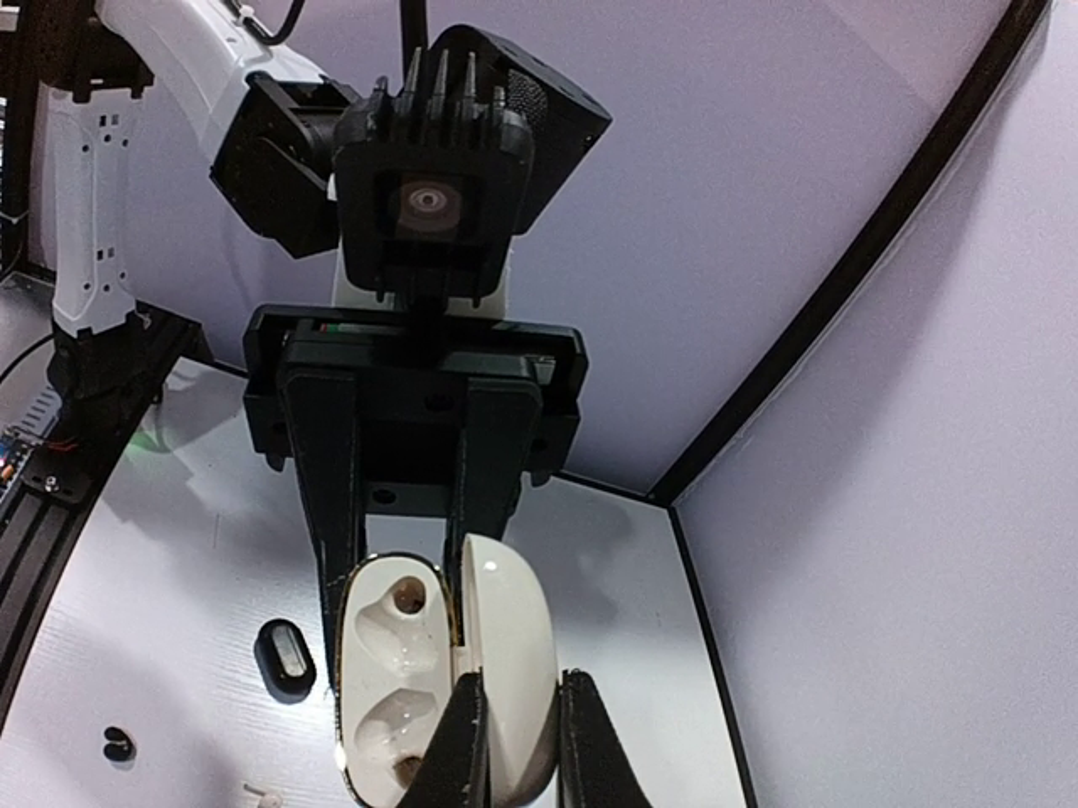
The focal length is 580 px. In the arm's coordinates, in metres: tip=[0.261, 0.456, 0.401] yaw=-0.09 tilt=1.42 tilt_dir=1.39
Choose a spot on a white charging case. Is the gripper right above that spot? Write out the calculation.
White charging case: at (401, 657)
Going straight down, the gripper lands at: (526, 697)
Gap right in the picture ≈ -0.021 m
Gap up in the picture ≈ 0.008 m
Picture right, in the arm's axes = (cos(yaw), sin(yaw)) = (cos(-0.09), sin(-0.09)) = (0.996, -0.090)
Picture up, in the arm's axes = (-sin(yaw), cos(yaw)) = (0.090, 0.996)
Move = gap right × picture right + gap up × picture up = -0.021 × (0.996, -0.090) + 0.008 × (0.090, 0.996) = (-0.020, 0.010) m
Goal = tip + move = (0.261, 0.456) + (-0.020, 0.010) = (0.241, 0.466) m
Length of the move = √((-0.020)² + 0.010²) = 0.022 m
Lined up (within 0.02 m)? 0.022 ≥ 0.02, so no
